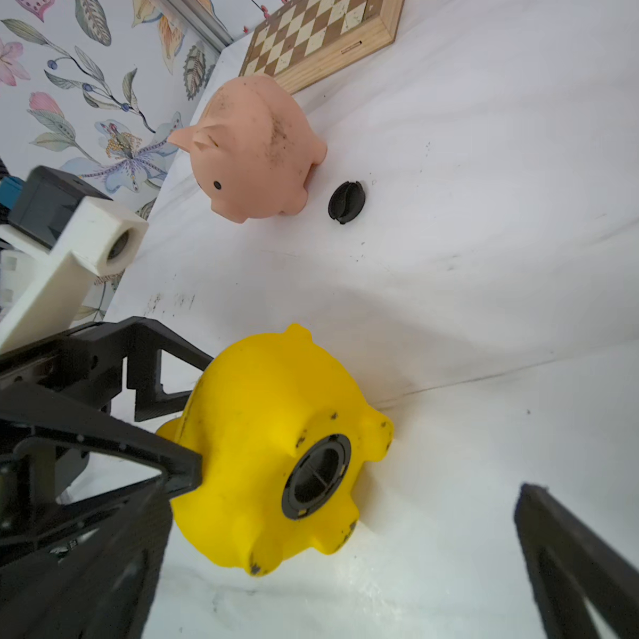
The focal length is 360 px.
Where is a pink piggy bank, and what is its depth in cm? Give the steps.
Pixel: (253, 147)
Edge pixels: (202, 189), (305, 117)
Apparent size = √((305 - 202)² + (189 - 117)²) = 126 px
Real size ≈ 10.8 cm
Depth = focal length × real size / apparent size = 360 × 10.8 / 126 = 30.9 cm
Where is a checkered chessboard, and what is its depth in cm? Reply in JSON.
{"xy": [306, 25], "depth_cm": 40.4}
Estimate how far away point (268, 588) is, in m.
0.237
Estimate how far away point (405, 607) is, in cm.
18.3
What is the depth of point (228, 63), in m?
0.620
